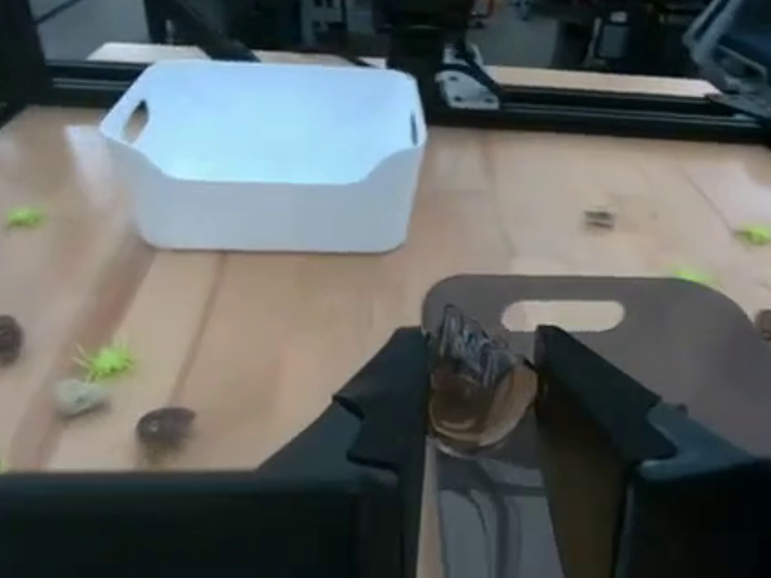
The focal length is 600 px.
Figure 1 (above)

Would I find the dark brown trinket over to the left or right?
left

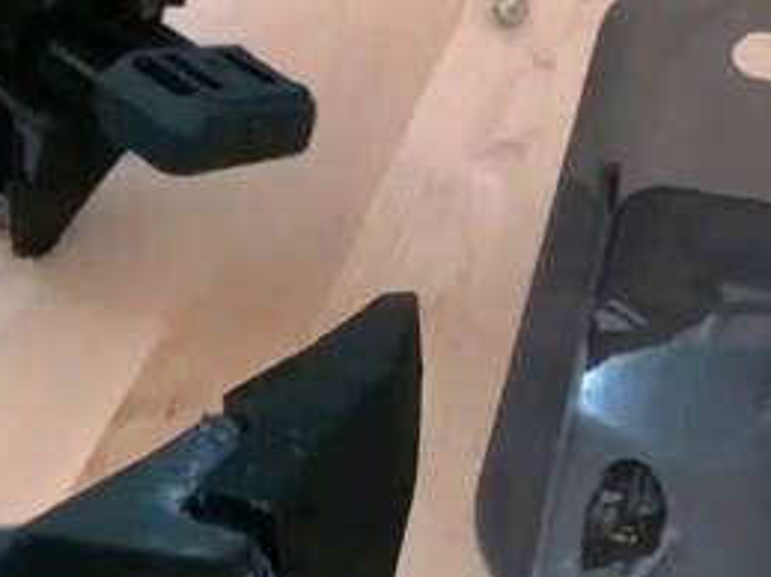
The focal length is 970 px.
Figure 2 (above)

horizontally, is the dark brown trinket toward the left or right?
right

